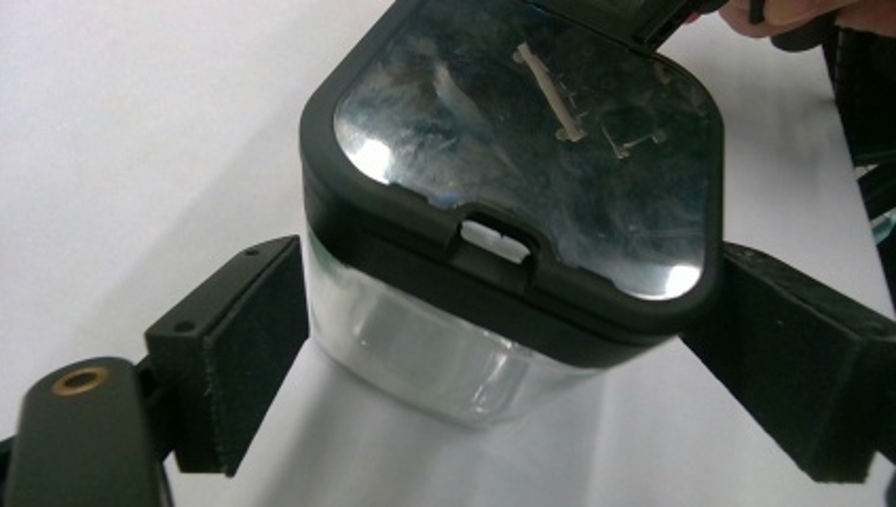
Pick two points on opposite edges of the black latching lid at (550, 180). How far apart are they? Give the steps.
True size ≈ 7.3 cm
Edges: (328, 80), (716, 256)
Size in the image = √((716 − 328)² + (256 − 80)²) = 426 px
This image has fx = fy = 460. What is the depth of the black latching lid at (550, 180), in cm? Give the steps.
Distance from the camera = focal length × true size ÷ size in the image = 460 × 7.3 ÷ 426 = 7.9 cm
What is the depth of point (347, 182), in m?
0.07
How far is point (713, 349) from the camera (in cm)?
9.4
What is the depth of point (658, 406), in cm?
15.4
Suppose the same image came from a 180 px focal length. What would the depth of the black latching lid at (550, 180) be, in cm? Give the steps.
Distance from the camera = focal length × true size ÷ size in the image = 180 × 7.3 ÷ 426 = 3.1 cm
